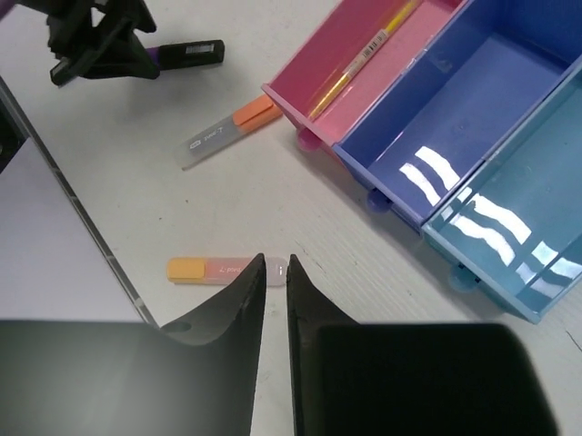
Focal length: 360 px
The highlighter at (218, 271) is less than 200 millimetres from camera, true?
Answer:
no
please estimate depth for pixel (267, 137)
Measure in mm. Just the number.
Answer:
334
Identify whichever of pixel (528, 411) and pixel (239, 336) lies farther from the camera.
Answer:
pixel (239, 336)
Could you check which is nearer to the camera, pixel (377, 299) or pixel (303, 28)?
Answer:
pixel (377, 299)
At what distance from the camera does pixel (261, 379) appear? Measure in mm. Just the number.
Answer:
298
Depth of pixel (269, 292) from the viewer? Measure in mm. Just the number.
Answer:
308
